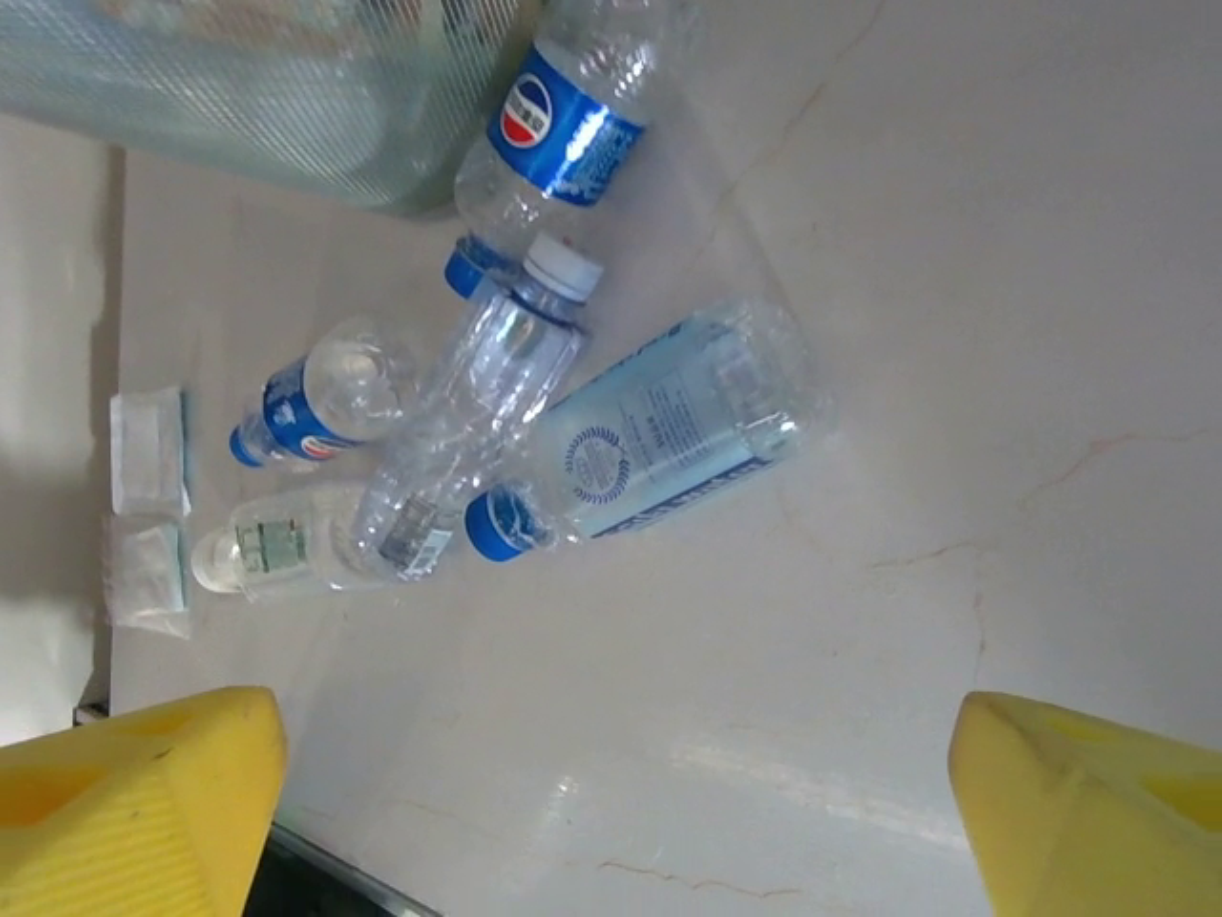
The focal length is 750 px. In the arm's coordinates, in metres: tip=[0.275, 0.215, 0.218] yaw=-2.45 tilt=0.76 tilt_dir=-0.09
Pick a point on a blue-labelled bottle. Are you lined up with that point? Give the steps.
Blue-labelled bottle: at (671, 442)
Where the gripper would land if lowered vertically: (938, 574)
Error right in the picture ≈ -0.078 m
Error up in the picture ≈ 0.045 m
Picture right, in the arm's axes = (cos(yaw), sin(yaw)) = (cos(-2.45), sin(-2.45)) = (-0.770, -0.638)
Picture up, in the arm's axes = (-sin(yaw), cos(yaw)) = (0.638, -0.770)
Move = error right · picture right + error up · picture up = -0.078 · (-0.770, -0.638) + 0.045 · (0.638, -0.770) = (0.089, 0.015) m
Target = tip + move = (0.275, 0.215) + (0.089, 0.015) = (0.364, 0.230) m
Distance to move = √(0.089² + 0.015²) = 0.090 m
Lined up (within 0.02 m)? 0.090 ≥ 0.02, so no
